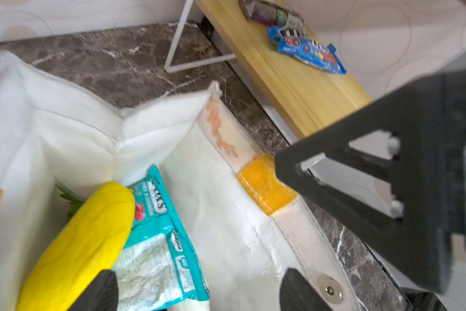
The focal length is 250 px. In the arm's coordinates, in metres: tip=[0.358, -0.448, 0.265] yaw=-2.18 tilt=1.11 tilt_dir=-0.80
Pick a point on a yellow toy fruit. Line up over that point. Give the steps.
Yellow toy fruit: pixel (75, 259)
Spot straight below the gripper: (133, 309)
Gap right in the picture ≈ -0.051 m
Gap up in the picture ≈ 0.029 m
Picture right, in the arm's axes = (cos(yaw), sin(yaw)) = (cos(-2.18), sin(-2.18)) = (-0.572, -0.820)
Picture up, in the arm's axes = (-sin(yaw), cos(yaw)) = (0.820, -0.572)
Move = gap right × picture right + gap up × picture up = -0.051 × (-0.572, -0.820) + 0.029 × (0.820, -0.572) = (0.053, 0.025) m
Target = tip + move = (0.358, -0.448) + (0.053, 0.025) = (0.411, -0.423) m
Length of the move = √(0.053² + 0.025²) = 0.059 m
Lined up before moving (within 0.02 m)? 0.059 ≥ 0.02, so no
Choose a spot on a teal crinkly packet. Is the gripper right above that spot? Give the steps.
Teal crinkly packet: pixel (156, 259)
Spot straight below the gripper: (133, 309)
Gap right in the picture ≈ 0.015 m
Gap up in the picture ≈ 0.036 m
Picture right, in the arm's axes = (cos(yaw), sin(yaw)) = (cos(-2.18), sin(-2.18)) = (-0.572, -0.820)
Picture up, in the arm's axes = (-sin(yaw), cos(yaw)) = (0.820, -0.572)
Move = gap right × picture right + gap up × picture up = 0.015 × (-0.572, -0.820) + 0.036 × (0.820, -0.572) = (0.021, -0.033) m
Target = tip + move = (0.358, -0.448) + (0.021, -0.033) = (0.379, -0.481) m
Length of the move = √(0.021² + (-0.033)²) = 0.039 m
Lined up (within 0.02 m)? 0.039 ≥ 0.02, so no
